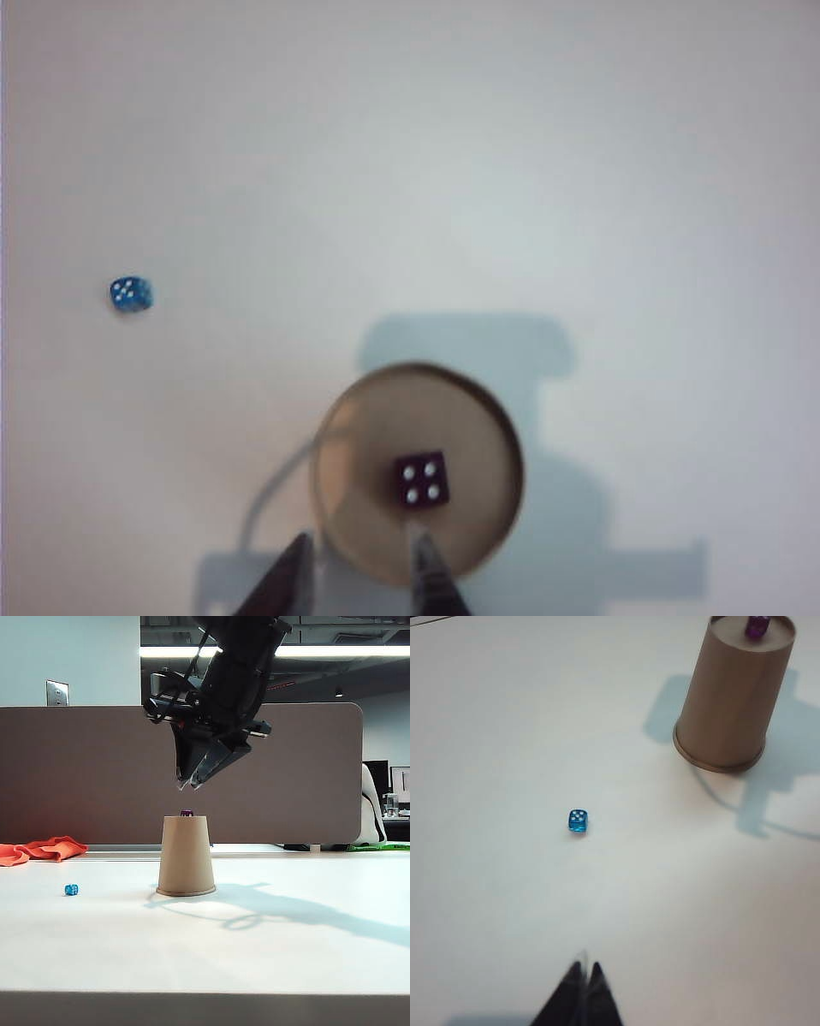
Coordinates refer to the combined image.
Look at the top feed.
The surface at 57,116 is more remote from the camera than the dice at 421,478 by 0.135 m.
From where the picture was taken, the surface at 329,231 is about 0.262 m away.
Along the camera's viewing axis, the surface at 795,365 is 0.249 m out.
